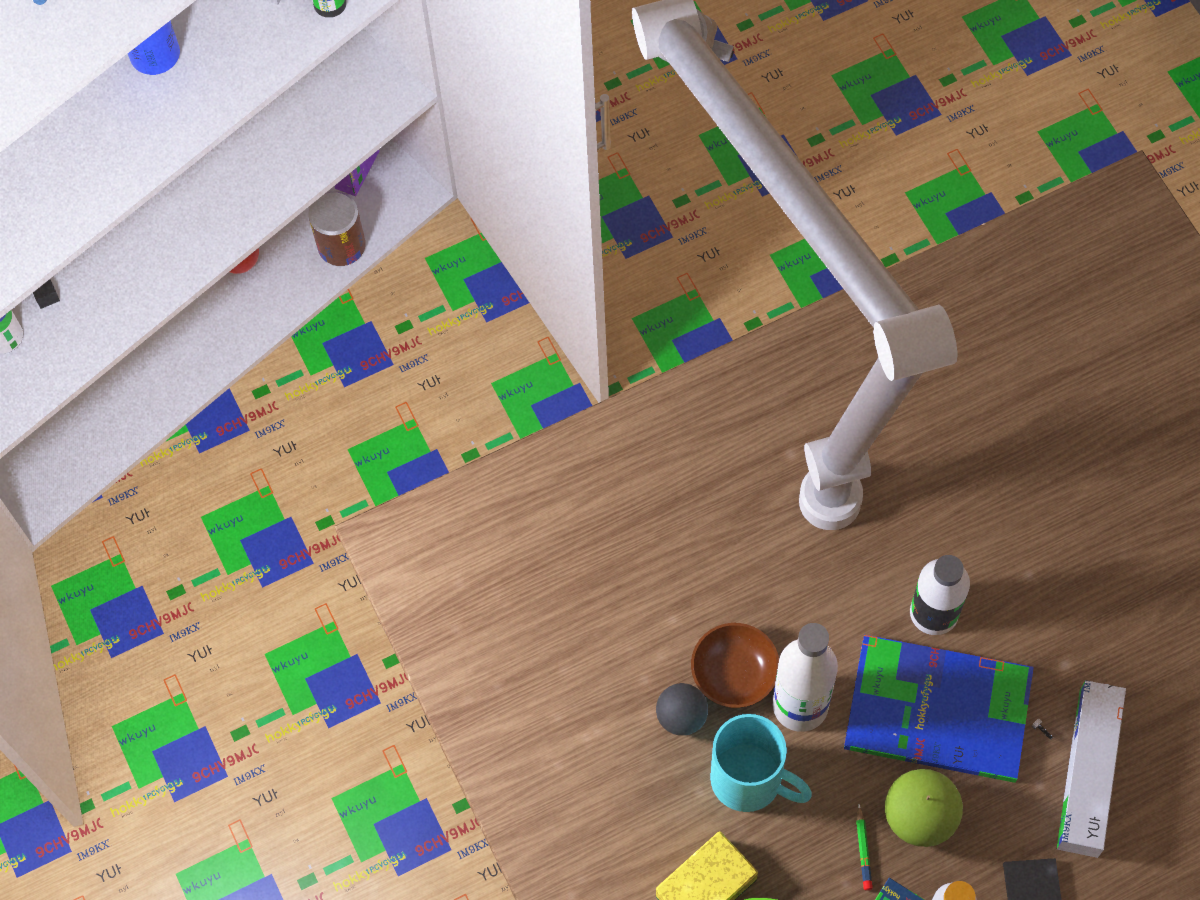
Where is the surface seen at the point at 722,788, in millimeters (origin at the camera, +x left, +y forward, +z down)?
(-127, 2451, 350)

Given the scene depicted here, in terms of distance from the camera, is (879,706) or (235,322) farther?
(235,322)

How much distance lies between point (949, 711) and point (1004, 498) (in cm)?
26.0

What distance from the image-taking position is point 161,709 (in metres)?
3.372

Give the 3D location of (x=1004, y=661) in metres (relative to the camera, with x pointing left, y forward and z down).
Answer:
(-0.433, 2.538, 0.227)

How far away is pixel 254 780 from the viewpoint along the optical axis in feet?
10.923

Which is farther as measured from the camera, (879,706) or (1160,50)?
(1160,50)

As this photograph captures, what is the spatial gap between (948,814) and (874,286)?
64.9 cm

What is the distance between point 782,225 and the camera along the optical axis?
3649mm

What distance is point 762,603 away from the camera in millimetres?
2585

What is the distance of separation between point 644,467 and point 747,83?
4.146 feet

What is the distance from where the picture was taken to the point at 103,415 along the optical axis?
3536 millimetres

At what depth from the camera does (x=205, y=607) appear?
3.430 meters

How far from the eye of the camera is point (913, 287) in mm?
2729

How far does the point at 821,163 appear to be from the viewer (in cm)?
368.9

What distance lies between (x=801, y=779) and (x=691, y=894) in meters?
0.164

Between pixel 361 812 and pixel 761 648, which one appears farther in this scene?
pixel 361 812
